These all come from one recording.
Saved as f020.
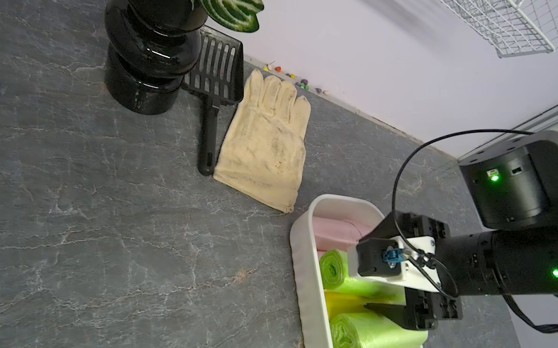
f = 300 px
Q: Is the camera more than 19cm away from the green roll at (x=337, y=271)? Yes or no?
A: Yes
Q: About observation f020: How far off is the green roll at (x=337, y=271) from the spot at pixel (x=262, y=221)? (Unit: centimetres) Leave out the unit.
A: 12.5
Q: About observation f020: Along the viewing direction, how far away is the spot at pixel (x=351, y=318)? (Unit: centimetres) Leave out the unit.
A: 33.6
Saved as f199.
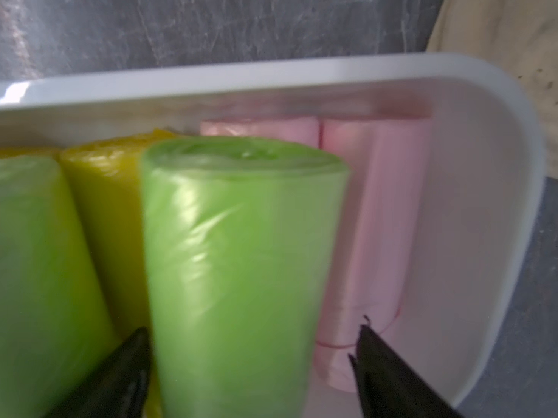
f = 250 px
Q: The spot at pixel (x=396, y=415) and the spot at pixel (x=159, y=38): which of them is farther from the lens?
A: spot at pixel (x=159, y=38)
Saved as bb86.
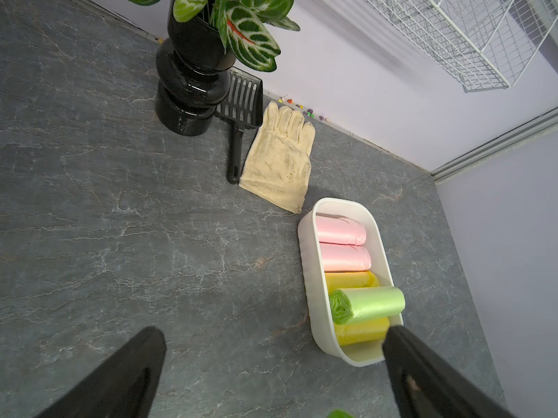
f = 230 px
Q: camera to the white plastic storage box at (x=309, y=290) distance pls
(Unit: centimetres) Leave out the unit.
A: 39.2
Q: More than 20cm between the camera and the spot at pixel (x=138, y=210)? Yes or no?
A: Yes
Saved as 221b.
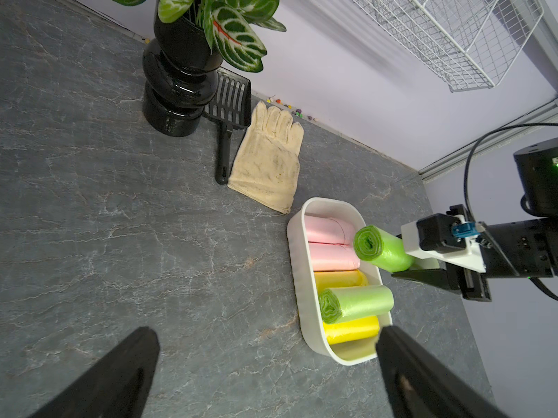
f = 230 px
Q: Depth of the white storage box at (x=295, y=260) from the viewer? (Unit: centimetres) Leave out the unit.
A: 40.8
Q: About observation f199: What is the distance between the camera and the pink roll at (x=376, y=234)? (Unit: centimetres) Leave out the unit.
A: 10.3
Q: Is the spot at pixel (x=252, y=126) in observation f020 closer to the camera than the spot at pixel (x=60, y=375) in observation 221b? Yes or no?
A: No
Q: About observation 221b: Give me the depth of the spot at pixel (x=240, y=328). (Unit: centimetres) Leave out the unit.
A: 33.5
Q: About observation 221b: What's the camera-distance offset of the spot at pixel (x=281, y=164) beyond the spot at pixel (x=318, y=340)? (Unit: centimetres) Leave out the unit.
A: 14.8
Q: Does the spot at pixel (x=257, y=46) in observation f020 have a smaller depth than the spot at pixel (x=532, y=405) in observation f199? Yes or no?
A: No
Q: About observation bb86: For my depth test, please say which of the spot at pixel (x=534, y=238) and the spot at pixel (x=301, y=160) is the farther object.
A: spot at pixel (x=534, y=238)
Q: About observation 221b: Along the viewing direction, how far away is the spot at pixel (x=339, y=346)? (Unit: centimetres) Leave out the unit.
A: 37.6
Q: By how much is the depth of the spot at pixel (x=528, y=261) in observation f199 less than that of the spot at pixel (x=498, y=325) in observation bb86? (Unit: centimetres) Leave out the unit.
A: 46.1
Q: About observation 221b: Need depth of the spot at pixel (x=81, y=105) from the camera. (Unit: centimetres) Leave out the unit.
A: 31.6
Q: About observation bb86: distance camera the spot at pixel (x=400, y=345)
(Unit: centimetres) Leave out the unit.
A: 8.8
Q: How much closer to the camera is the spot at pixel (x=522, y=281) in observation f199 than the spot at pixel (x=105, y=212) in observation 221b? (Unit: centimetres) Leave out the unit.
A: 7.6
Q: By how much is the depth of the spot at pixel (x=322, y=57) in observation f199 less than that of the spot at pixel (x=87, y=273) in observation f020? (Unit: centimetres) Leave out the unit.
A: 15.6
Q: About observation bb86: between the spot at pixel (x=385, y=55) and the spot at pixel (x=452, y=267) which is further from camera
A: spot at pixel (x=452, y=267)
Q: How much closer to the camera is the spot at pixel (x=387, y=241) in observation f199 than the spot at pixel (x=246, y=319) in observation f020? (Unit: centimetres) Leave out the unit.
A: 24.2
